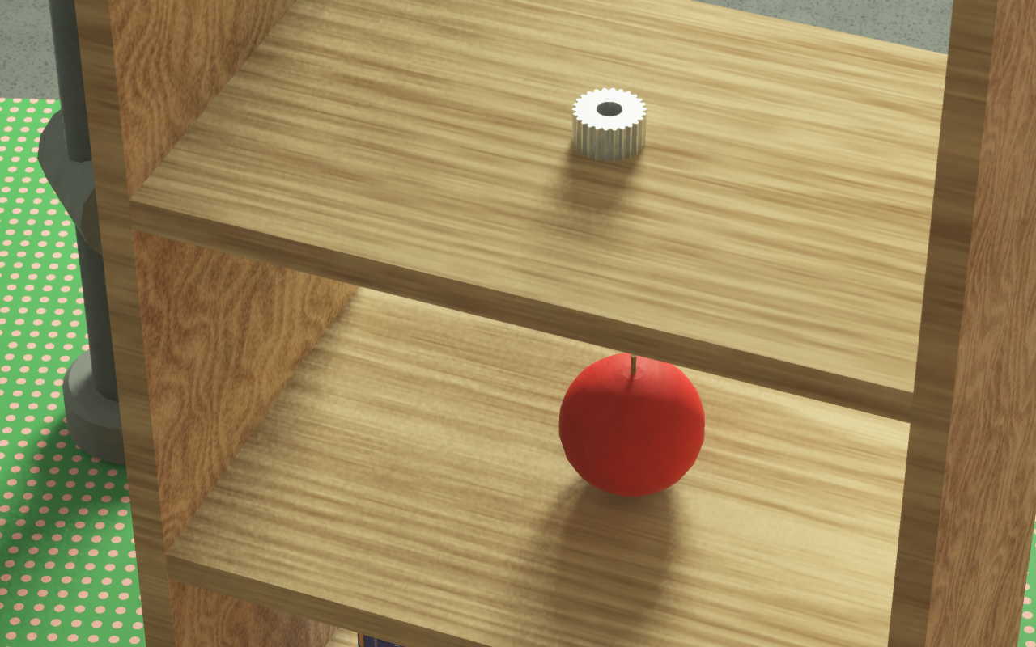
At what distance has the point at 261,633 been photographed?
61.60 inches

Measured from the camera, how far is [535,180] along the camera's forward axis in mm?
1302

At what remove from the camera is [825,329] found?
122.3cm

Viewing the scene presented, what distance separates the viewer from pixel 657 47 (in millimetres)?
1382

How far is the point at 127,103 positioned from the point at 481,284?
0.547 feet

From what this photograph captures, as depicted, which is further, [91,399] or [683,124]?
[91,399]

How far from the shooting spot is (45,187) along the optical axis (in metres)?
2.02

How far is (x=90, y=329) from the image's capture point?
5.812 feet

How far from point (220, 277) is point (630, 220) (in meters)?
0.22

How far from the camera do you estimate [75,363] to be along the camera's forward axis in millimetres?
1820

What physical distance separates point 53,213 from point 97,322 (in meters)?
0.25

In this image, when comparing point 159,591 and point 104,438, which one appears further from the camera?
point 104,438

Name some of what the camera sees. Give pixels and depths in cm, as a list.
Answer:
- gear (609, 124): 130.6 cm

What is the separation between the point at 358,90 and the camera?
4.446 feet

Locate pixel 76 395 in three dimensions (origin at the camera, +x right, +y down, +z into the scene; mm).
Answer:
(-259, 43, 1797)

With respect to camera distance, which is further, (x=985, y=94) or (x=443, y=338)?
(x=443, y=338)

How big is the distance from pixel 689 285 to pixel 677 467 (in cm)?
19.5

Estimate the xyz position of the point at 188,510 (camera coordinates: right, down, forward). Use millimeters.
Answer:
(-154, 88, 1435)
